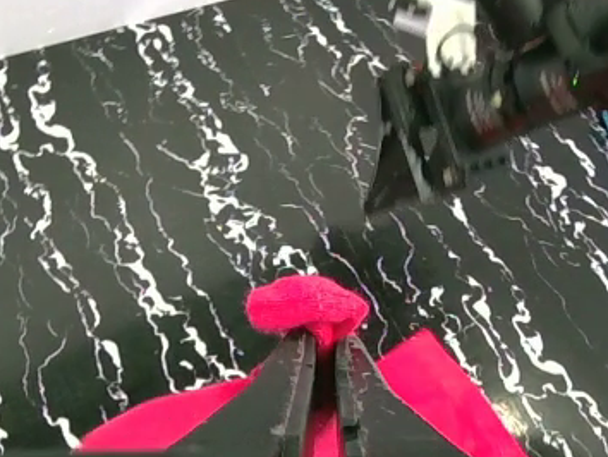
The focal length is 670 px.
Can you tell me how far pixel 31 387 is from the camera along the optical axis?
0.558 meters

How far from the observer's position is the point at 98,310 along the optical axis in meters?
0.596

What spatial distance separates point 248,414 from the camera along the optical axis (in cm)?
9.3

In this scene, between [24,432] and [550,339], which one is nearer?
[24,432]

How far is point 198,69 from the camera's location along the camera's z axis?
0.732 metres

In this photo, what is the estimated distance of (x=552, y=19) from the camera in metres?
0.403

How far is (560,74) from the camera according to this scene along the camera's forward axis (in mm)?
419

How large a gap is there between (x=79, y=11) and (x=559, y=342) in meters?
0.587

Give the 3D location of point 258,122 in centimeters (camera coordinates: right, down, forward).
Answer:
(-4.7, -11.0, 71.2)

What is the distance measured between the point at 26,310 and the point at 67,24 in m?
0.306

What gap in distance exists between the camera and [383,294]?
64.2 cm

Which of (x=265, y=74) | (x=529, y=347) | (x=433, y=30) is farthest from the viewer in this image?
(x=265, y=74)

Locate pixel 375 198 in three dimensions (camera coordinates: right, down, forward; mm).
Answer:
(58, -24, 541)

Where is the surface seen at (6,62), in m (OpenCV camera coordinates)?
(-0.303, -0.168, 0.700)

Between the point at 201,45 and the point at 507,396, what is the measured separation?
1.596ft

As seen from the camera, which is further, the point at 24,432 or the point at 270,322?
the point at 24,432

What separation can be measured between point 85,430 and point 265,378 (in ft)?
1.615

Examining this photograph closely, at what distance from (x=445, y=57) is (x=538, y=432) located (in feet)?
1.148

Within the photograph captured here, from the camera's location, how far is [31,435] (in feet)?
1.772

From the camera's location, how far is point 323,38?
778mm

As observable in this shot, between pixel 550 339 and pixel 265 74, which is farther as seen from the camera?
pixel 265 74

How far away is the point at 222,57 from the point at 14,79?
21.2cm

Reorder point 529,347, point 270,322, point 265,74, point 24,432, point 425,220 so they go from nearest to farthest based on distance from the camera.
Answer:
point 270,322
point 24,432
point 529,347
point 425,220
point 265,74
